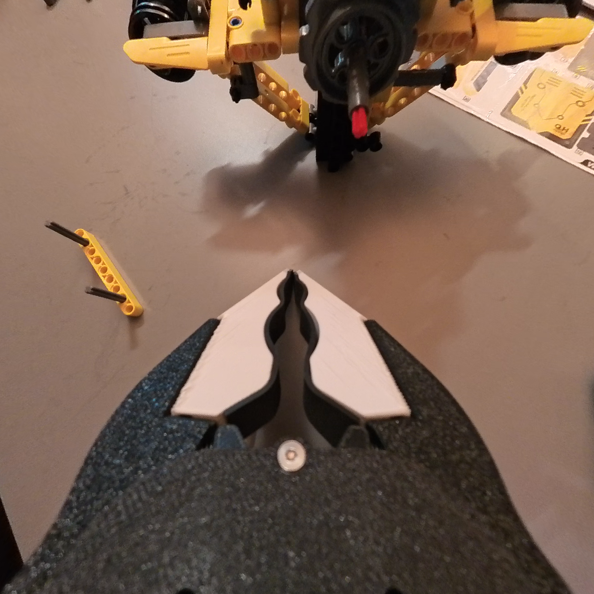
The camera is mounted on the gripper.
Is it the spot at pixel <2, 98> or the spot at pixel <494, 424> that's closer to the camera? spot at pixel <494, 424>
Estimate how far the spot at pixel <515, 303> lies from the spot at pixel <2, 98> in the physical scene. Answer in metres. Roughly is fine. 0.41
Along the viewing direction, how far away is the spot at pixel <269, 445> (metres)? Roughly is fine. 0.13
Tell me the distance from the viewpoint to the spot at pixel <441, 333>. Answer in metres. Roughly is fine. 0.14
